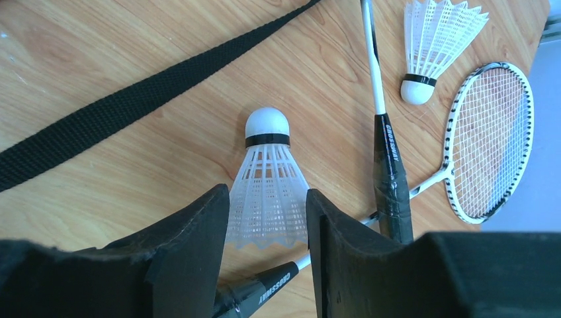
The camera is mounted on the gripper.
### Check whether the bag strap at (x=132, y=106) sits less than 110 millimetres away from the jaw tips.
yes

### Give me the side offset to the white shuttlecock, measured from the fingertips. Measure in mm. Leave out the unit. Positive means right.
+1

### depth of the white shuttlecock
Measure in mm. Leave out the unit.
148

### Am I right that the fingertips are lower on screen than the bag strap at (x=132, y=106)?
yes

